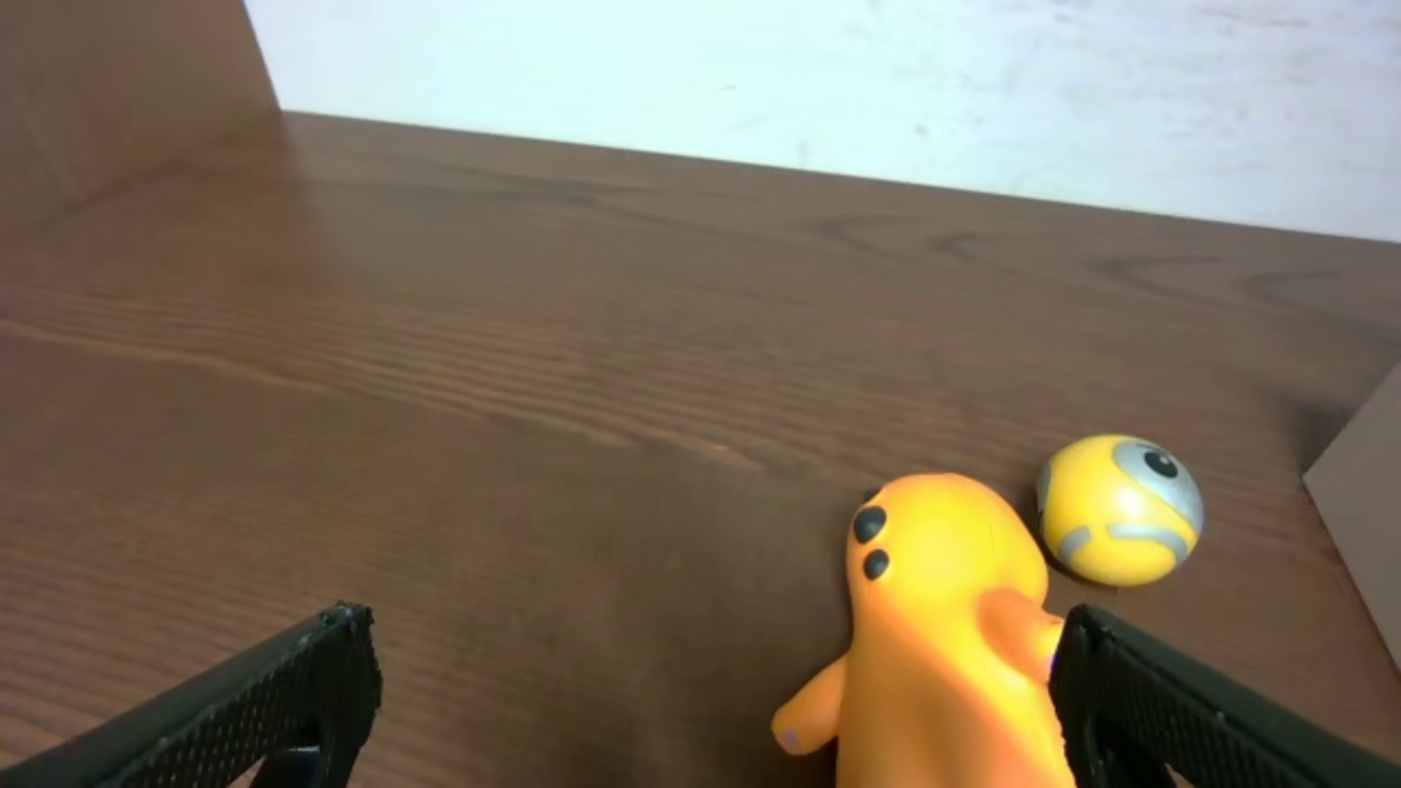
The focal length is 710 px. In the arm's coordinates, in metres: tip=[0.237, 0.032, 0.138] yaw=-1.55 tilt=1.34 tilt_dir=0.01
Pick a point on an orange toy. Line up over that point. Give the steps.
Orange toy: pixel (931, 701)
Spot straight below the gripper: below the image
Error right in the image ~ 0.065 m
Error up in the image ~ 0.042 m
Image right, in the arm's axes = (cos(yaw), sin(yaw)) = (cos(-1.55), sin(-1.55)) = (0.021, -1.000)
Image up, in the arm's axes = (-sin(yaw), cos(yaw)) = (1.000, 0.021)
Move = error right * image right + error up * image up = 0.065 * (0.021, -1.000) + 0.042 * (1.000, 0.021) = (0.043, -0.064) m
Target = tip + move = (0.237, 0.032) + (0.043, -0.064) = (0.280, -0.032) m
Length of the move = sqrt(0.043**2 + (-0.064)**2) = 0.077 m
Already lined up (within 0.02 m)? 0.077 >= 0.02, so no
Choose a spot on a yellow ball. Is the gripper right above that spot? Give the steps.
Yellow ball: pixel (1121, 504)
Spot straight below the gripper: below the image
Error right in the image ~ 0.154 m
Error up in the image ~ 0.119 m
Image right, in the arm's axes = (cos(yaw), sin(yaw)) = (cos(-1.55), sin(-1.55)) = (0.021, -1.000)
Image up, in the arm's axes = (-sin(yaw), cos(yaw)) = (1.000, 0.021)
Move = error right * image right + error up * image up = 0.154 * (0.021, -1.000) + 0.119 * (1.000, 0.021) = (0.122, -0.152) m
Target = tip + move = (0.237, 0.032) + (0.122, -0.152) = (0.359, -0.120) m
Length of the move = sqrt(0.122**2 + (-0.152)**2) = 0.195 m
Lined up (within 0.02 m)? 0.195 >= 0.02, so no
